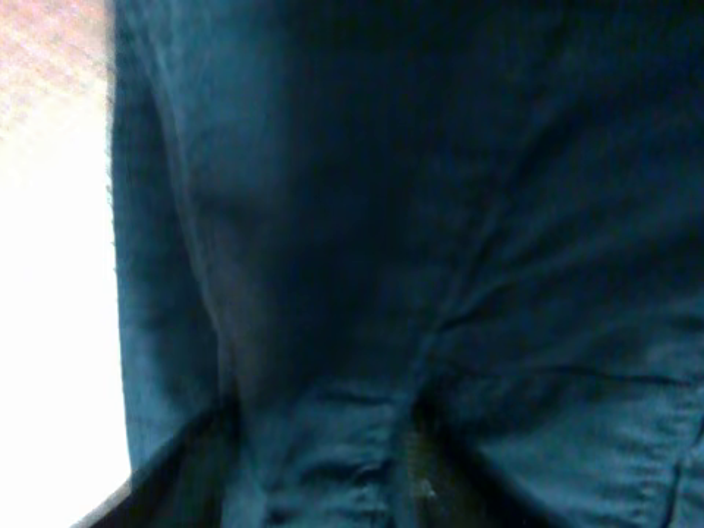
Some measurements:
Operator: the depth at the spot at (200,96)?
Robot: 3.0 inches.
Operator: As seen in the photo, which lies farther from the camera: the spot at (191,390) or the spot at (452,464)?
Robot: The spot at (191,390).
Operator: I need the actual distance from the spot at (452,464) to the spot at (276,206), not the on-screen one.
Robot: 2.0 inches.
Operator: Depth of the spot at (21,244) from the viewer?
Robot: 3.2 inches.
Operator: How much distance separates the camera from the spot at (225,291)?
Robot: 3.4 inches.
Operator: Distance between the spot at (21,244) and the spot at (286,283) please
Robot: 1.9 inches.
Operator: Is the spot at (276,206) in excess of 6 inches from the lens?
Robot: No.
